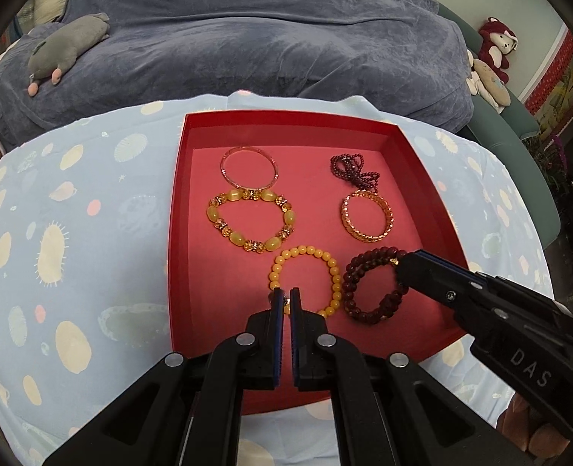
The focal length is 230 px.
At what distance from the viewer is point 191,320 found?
15.4 centimetres

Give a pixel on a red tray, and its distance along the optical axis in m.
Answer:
[422, 169], 0.214 m

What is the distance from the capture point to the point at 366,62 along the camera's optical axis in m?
0.619

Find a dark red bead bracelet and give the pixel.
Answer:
(373,287)

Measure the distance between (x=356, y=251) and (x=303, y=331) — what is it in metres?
0.138

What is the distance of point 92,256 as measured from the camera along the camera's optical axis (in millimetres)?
156

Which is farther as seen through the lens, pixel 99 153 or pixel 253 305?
pixel 99 153

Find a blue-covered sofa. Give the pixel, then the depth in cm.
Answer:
(248, 45), 52.1 cm

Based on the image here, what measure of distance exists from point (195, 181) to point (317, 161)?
0.132 m

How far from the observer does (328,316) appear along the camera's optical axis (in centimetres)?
17.6

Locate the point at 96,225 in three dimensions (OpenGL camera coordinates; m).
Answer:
(-0.184, 0.007, -0.169)

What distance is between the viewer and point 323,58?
0.582 meters

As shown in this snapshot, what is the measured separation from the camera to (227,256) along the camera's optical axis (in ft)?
0.602

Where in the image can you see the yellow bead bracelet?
(326, 258)

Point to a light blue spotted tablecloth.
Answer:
(78, 230)

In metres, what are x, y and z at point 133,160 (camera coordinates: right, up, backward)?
(-0.170, 0.081, -0.209)

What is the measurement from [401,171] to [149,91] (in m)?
0.714

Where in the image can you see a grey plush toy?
[63, 37]

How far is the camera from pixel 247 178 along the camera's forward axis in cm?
22.1

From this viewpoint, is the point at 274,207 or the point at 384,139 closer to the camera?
the point at 274,207

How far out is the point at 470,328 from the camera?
6.7 centimetres

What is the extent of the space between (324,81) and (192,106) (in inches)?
21.69

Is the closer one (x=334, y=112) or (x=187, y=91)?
(x=334, y=112)
